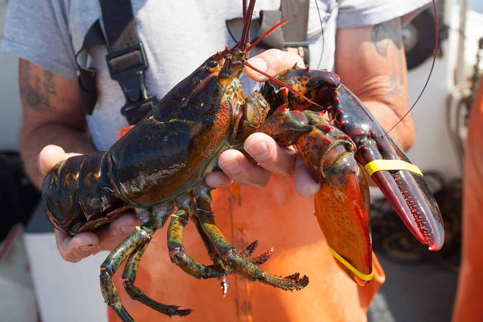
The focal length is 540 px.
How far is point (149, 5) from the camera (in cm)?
57.1
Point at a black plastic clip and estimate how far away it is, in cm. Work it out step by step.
Position in the image: (132, 81)
Edge pixels: (125, 48), (140, 119)
Apparent span = sqrt((140 - 125)**2 + (119 - 48)**2) = 73 px
Physical span ~ 7.5 cm
Distance = focal length * physical span / apparent span = 540 * 7.5 / 73 = 55.5 cm
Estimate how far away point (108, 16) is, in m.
0.56
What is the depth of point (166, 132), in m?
0.48
